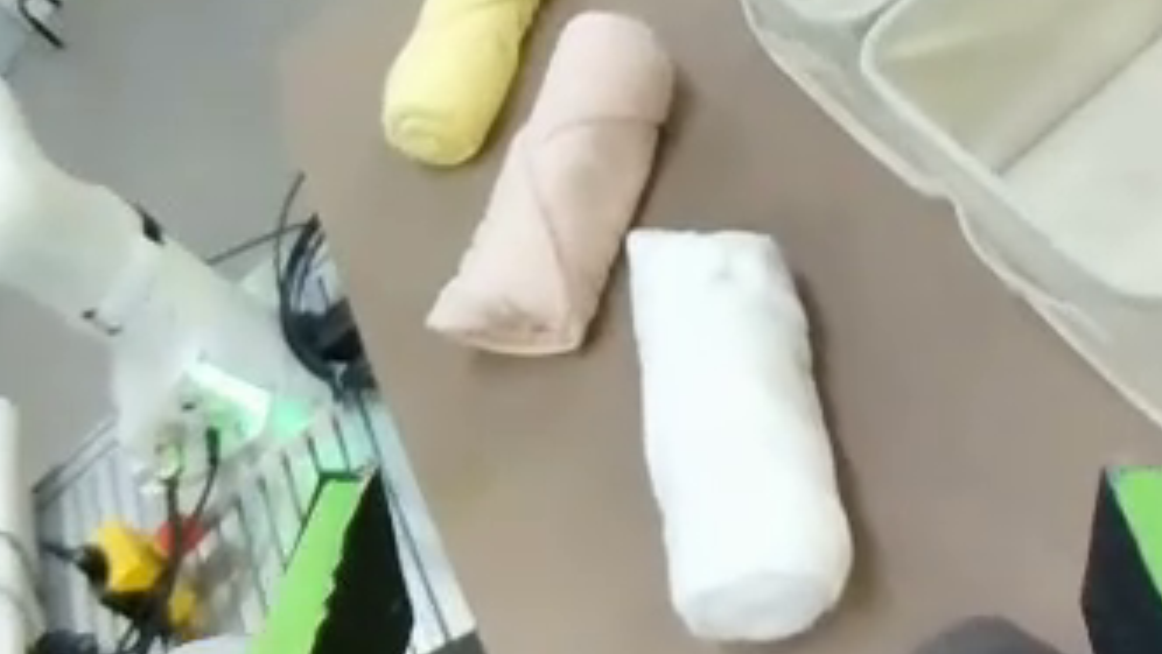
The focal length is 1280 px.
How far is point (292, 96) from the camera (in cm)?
109.9
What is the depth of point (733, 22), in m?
0.858
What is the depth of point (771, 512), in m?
0.537
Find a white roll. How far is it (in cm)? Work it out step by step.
Position in the image: (740, 463)
Opposite edges: (644, 447), (820, 415)
Size in the image = √((820 - 644)² + (447 - 415)²) = 179 px
Real size ≈ 8.5 cm
Depth = focal length · real size / size in the image = 1280 · 8.5 / 179 = 60.8 cm
